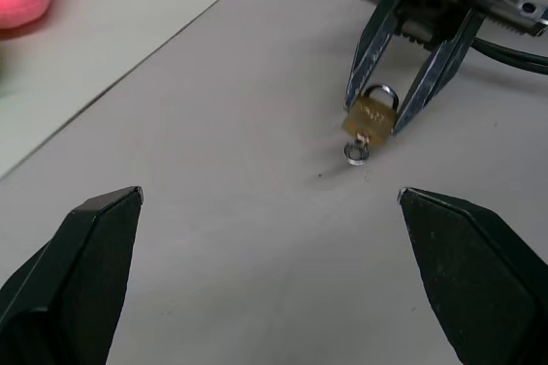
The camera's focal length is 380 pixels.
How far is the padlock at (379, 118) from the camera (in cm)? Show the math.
Actual size: about 2.4 cm
Opposite edges: (355, 101), (393, 128)
Size in pixels = sqrt((393 - 355)^2 + (128 - 101)^2) = 47 px
Distance = focal length * actual size / size in pixels = 380 * 2.4 / 47 = 19.4 cm
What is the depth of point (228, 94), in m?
0.26
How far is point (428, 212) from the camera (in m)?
0.09
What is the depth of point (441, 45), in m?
0.18
